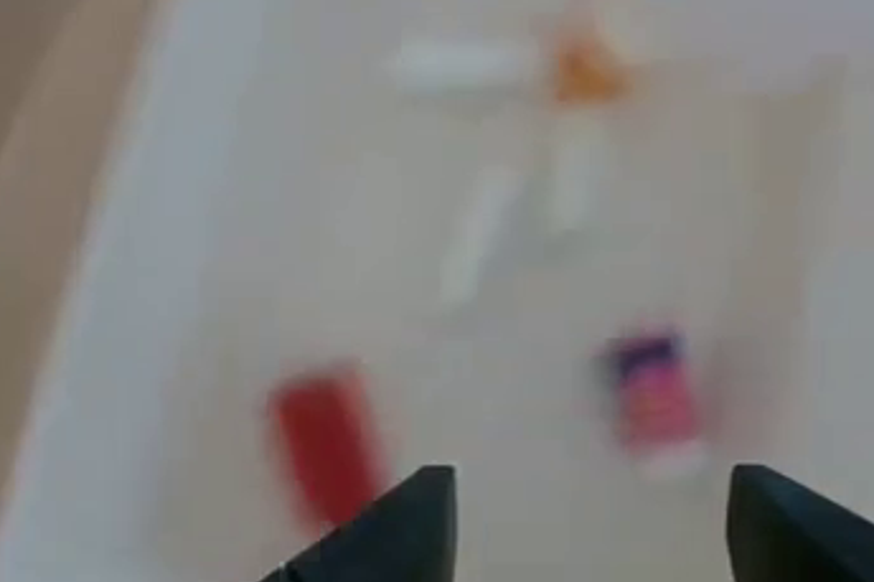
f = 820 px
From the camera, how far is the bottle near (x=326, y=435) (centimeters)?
The distance from the camera to the bottle near (x=326, y=435) is 40.9 centimeters.
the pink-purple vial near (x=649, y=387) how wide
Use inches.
The width across the pink-purple vial near (x=649, y=387) works out to 1.9 inches.
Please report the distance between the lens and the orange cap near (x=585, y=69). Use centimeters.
The orange cap near (x=585, y=69) lies at roughly 50.0 centimeters from the camera.
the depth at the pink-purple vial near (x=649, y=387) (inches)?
The camera sees the pink-purple vial near (x=649, y=387) at a depth of 18.9 inches.
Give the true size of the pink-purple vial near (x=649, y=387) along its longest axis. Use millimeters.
From one end to the other, the pink-purple vial near (x=649, y=387) is roughly 84 millimeters.
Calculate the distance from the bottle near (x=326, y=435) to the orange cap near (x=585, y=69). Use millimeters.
The bottle near (x=326, y=435) and the orange cap near (x=585, y=69) are 271 millimeters apart.
